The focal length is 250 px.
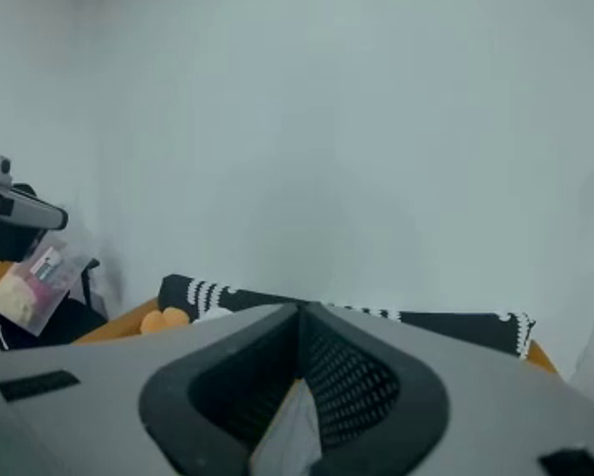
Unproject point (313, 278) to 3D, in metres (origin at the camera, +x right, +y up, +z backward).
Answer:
(0.065, -0.163, -1.015)

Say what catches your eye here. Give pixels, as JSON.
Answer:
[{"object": "grey shorts", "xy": [282, 450]}]

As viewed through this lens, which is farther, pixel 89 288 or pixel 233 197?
pixel 89 288

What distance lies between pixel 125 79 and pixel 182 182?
30.71 inches

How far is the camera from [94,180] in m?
1.408

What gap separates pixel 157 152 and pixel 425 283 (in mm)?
1346

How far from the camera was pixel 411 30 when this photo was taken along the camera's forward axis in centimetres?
62.8

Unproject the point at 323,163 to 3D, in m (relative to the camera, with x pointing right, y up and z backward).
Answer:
(0.096, 0.265, -0.874)

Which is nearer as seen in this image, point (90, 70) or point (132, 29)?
point (132, 29)

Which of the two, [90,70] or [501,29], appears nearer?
[501,29]

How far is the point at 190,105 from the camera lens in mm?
1004

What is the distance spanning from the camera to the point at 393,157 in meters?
0.785

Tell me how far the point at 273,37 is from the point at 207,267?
1067 millimetres

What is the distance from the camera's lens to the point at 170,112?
1.052 m

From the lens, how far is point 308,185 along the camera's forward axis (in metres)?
0.916

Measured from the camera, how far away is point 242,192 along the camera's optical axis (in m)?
1.022

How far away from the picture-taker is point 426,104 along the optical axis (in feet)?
2.280

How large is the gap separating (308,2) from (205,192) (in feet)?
3.013
